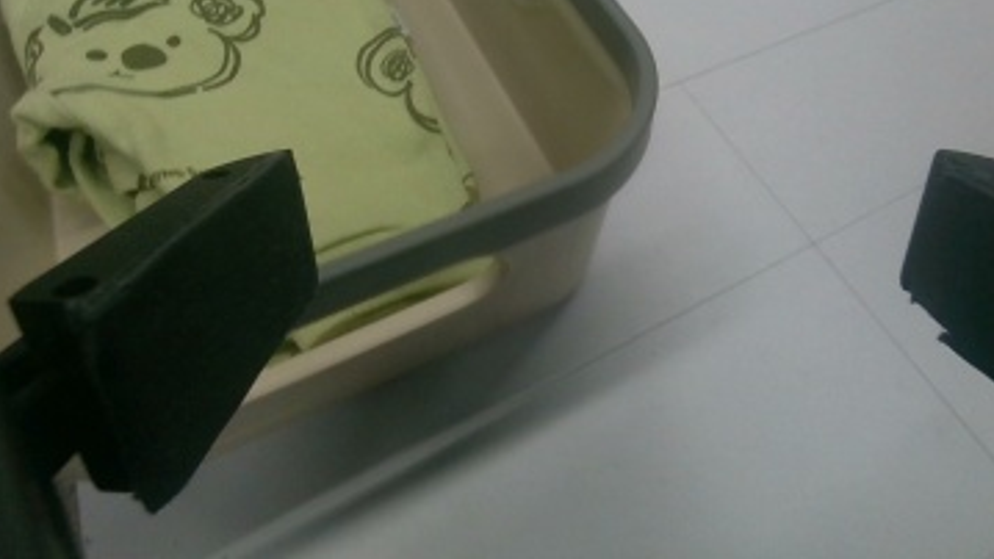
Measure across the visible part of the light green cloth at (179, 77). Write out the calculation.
Actual size ≈ 13.3 cm
Edge pixels: (29, 77), (425, 77)
Size in the image = 425 - 29 = 396 px
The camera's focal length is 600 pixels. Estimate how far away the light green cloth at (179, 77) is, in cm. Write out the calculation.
Distance = focal length × actual size / size in the image = 600 × 13.3 / 396 = 20.2 cm
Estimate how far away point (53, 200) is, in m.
0.214
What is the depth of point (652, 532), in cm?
17.4
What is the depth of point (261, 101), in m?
0.209
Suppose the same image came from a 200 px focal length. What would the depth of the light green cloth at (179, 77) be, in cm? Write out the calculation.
Distance = focal length × actual size / size in the image = 200 × 13.3 / 396 = 6.7 cm
